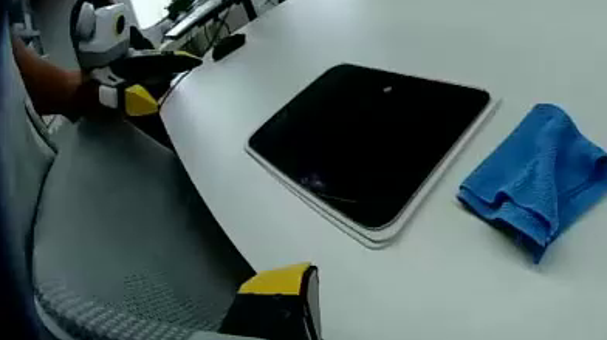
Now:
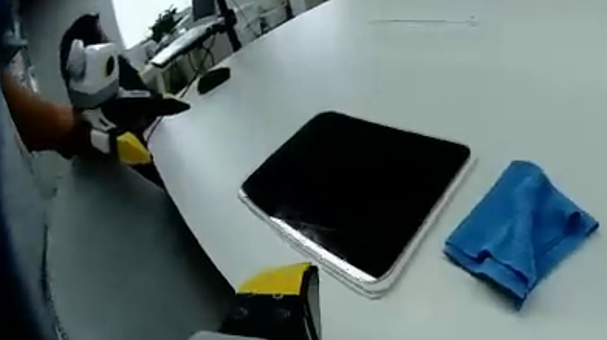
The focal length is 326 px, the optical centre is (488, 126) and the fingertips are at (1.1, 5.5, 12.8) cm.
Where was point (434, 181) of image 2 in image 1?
[450, 127]
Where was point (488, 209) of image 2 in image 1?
[508, 151]
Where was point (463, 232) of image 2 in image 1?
[480, 176]
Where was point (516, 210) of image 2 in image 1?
[539, 148]
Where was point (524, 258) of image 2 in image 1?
[546, 201]
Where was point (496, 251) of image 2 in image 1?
[515, 193]
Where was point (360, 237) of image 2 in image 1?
[366, 185]
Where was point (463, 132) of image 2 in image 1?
[483, 78]
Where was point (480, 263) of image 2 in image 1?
[497, 208]
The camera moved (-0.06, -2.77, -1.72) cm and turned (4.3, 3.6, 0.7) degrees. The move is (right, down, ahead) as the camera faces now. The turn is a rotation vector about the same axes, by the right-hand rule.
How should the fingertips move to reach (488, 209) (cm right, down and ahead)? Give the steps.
Match in image 1: (508, 151)
Lens distortion: small
With the camera's turn undone = (508, 151) rotated by (-4.3, -3.6, -0.7) degrees = (488, 176)
Shift in y = 176 − 209 = -33 px
Pixels from centre = 176 − 126 = 50 px
Depth = (focal length × move down − pixels from centre × move ahead) ÷ shift = (326 × (-2.77) − 50 × (-1.72)) ÷ (-33) = (-903.02 − (-86)) ÷ (-33) = -817.02 ÷ (-33) = 24.8 cm
Right of the camera = (x − centre x) × depth ÷ focal length = (488 − 488) × 24.8 ÷ 326 = 0.0 cm
Down from the camera = (y − centre y) × depth ÷ focal length = (209 − 126) × 24.8 ÷ 326 = 6.3 cm
From the fingertips = (right, down, depth) − fingertips = (0.0, 6.3, 24.8) − (1.1, 5.5, 12.8) = (-1.1, 0.8, 12.0) cm
Would closing now pinch that exact spot? no
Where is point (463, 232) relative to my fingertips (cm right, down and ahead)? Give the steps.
Match in image 1: (480, 176)
Lens distortion: too large to triangulate
Estimated depth ≈ 22.7 cm
Right of the camera ≈ -1.8 cm
Down from the camera ≈ 7.7 cm
From the fingertips = (right, down, depth) − fingertips = (-1.8, 7.7, 22.7) − (1.1, 5.5, 12.8) = (-2.9, 2.2, 9.9) cm
Would closing now pinch that exact spot? no
